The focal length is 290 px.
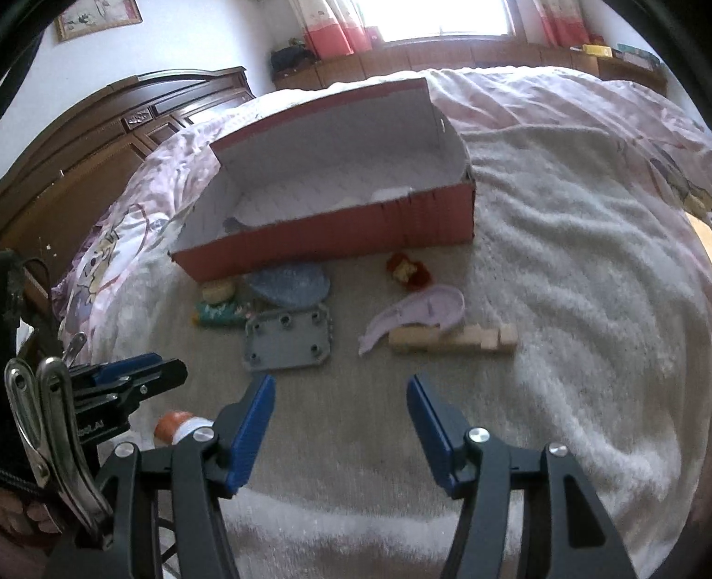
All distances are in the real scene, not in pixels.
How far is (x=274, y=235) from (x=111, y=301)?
0.321 m

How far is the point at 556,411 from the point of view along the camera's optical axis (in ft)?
0.377

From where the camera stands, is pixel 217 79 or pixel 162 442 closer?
pixel 162 442

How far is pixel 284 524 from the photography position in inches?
3.97

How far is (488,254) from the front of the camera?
18.9 centimetres

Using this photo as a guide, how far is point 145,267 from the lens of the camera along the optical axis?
315 millimetres

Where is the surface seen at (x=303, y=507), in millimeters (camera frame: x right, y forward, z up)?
(-28, 122, -121)

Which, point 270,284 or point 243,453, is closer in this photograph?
point 243,453

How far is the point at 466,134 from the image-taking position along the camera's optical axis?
29.6cm

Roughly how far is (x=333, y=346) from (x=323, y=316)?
0.90 inches

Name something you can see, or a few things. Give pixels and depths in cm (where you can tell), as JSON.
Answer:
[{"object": "dark wooden headboard", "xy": [119, 142]}, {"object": "lilac scoop", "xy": [420, 311], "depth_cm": 17.2}, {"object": "pale towel", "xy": [559, 314], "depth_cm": 14.6}]

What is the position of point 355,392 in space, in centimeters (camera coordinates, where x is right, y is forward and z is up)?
(0.0, 15.9, -6.0)

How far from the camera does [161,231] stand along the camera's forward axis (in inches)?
16.43

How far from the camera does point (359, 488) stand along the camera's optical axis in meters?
0.124

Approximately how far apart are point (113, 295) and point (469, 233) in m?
0.502

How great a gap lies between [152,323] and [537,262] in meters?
0.374

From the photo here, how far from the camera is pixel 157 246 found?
37.1 cm

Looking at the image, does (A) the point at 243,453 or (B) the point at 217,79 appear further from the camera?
(B) the point at 217,79
